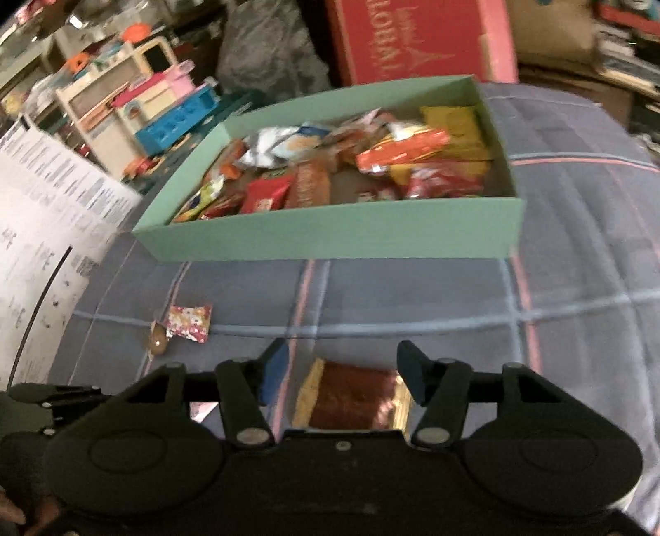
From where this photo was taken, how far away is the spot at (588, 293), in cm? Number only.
16.6

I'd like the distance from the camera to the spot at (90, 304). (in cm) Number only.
34.4

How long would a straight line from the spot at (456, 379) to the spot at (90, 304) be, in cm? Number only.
49.0

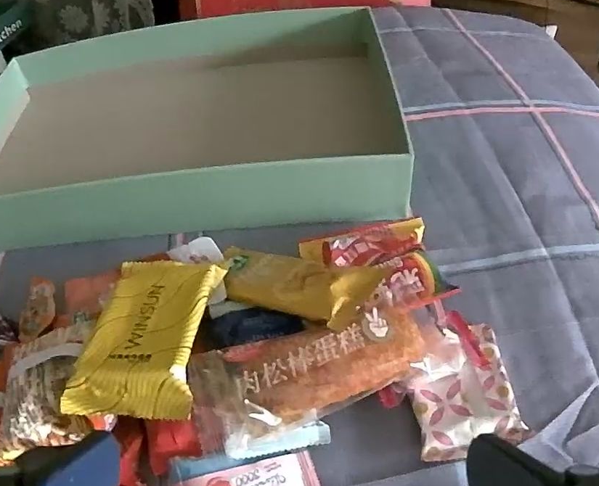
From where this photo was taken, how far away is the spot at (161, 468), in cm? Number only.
26.2

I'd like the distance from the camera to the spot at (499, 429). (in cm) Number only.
25.9

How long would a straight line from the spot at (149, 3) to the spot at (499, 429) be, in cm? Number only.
99.3

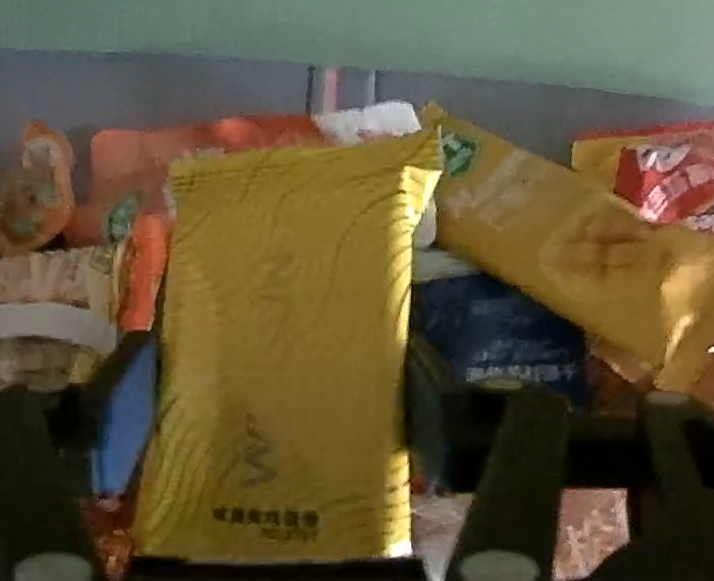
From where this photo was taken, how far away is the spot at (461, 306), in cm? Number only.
21.4

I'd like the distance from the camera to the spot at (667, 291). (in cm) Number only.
18.4

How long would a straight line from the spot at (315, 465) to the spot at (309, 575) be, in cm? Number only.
6.8

